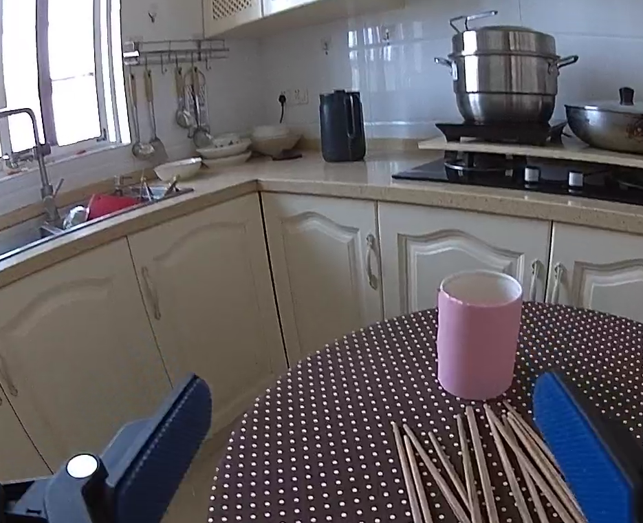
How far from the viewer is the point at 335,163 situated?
138.1 centimetres

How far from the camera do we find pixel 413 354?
1.677ft

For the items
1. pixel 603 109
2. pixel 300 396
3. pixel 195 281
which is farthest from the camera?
pixel 195 281

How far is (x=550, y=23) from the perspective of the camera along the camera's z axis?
1.087m

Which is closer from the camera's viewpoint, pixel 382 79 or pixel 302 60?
pixel 382 79

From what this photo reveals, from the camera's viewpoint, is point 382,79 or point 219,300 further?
point 382,79

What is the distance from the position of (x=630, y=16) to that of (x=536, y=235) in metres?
0.898

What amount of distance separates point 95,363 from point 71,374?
73 millimetres

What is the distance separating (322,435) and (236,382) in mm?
994

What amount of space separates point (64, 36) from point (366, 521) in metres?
1.807

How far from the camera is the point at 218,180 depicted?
1.309 m

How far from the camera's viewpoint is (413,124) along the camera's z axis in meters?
1.585

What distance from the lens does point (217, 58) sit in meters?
1.716

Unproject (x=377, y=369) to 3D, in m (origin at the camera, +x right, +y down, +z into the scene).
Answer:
(0.066, 0.130, 0.496)

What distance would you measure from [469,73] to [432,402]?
0.878m

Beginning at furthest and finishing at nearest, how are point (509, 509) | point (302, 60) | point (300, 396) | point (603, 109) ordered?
point (302, 60) → point (603, 109) → point (300, 396) → point (509, 509)

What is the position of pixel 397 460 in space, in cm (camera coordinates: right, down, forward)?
(6.7, 18.4, 35.7)

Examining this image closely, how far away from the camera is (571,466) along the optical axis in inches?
3.41

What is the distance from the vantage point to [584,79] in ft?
3.581

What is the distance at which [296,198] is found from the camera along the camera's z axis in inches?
46.76

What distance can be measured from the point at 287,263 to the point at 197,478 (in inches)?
29.77

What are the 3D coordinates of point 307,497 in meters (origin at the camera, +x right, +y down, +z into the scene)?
(-0.017, 0.206, 0.330)

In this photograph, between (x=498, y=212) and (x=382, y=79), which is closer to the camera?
(x=498, y=212)
